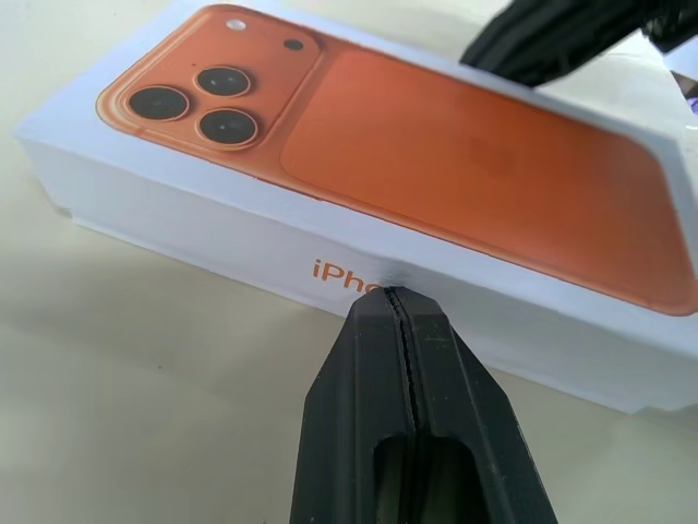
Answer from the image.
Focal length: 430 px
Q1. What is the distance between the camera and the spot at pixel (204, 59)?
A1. 11.6 cm

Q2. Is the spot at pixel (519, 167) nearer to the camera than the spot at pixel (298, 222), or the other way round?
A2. the spot at pixel (298, 222)

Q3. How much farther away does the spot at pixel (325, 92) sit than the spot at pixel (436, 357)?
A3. 5.0 cm

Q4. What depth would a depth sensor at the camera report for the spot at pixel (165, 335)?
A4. 10.5 cm

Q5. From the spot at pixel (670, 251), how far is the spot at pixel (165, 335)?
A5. 12.7 cm

